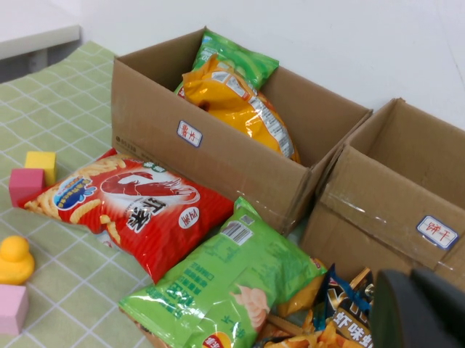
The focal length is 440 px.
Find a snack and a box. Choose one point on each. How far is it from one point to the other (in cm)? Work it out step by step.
Snack: pixel (155, 214), depth ≈ 48.3 cm
Box: pixel (225, 161), depth ≈ 56.3 cm
Offset across the image ≈ 9.8 cm
Depth offset = 56.3 - 48.3 = 8.0 cm
Straight-line distance = √(offset across the image² + depth offset²) = √(9.8² + 8.0²) = 12.7 cm
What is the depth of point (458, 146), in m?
0.60
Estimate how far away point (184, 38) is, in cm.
69.8
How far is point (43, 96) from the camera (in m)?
0.71
